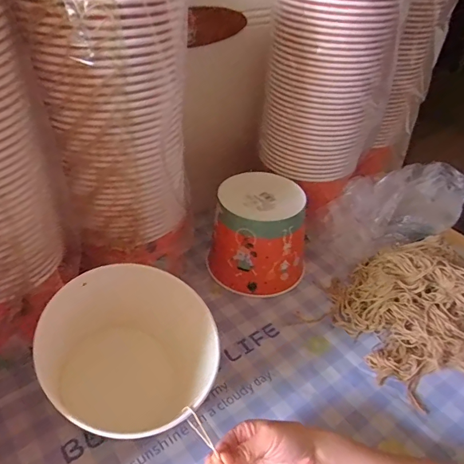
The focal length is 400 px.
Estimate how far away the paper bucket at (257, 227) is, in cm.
62.5
